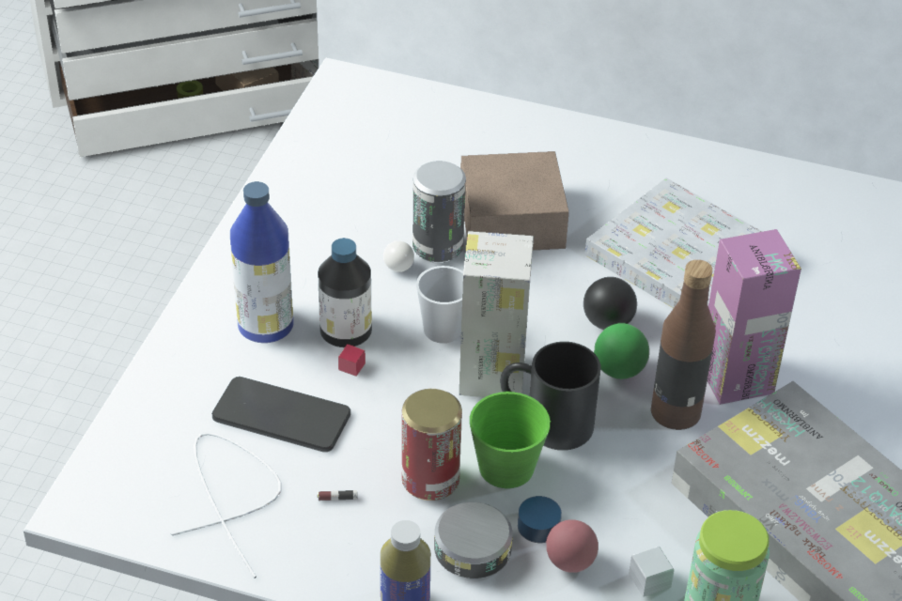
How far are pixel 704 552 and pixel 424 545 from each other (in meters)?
0.29

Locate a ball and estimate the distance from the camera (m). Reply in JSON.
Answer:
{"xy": [622, 351], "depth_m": 2.100}

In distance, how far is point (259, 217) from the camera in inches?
81.10

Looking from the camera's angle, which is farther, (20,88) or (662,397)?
(20,88)

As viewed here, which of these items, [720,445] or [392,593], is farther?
[720,445]

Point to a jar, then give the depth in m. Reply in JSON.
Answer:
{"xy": [728, 559], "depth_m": 1.788}

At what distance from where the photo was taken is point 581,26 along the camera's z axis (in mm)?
2421

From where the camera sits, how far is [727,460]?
6.495ft

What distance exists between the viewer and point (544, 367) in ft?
6.77

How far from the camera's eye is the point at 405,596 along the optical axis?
1848 mm

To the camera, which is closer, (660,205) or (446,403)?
(446,403)

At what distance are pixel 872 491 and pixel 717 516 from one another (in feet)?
0.74

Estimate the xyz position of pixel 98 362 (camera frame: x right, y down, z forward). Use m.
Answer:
(-0.603, 0.105, 3.042)

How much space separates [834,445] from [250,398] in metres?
0.68

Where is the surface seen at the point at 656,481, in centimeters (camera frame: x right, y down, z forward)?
(23.4, 20.6, 203.2)

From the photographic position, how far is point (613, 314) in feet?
7.09

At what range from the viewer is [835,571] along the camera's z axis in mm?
1872

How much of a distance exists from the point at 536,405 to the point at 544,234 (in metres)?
0.35

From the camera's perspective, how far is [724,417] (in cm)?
210.5
